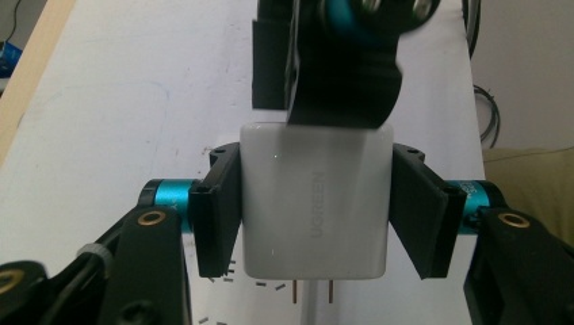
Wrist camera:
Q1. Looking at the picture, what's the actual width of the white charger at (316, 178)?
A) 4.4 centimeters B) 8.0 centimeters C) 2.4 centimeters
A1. A)

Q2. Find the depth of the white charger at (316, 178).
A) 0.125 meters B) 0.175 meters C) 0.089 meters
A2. C)

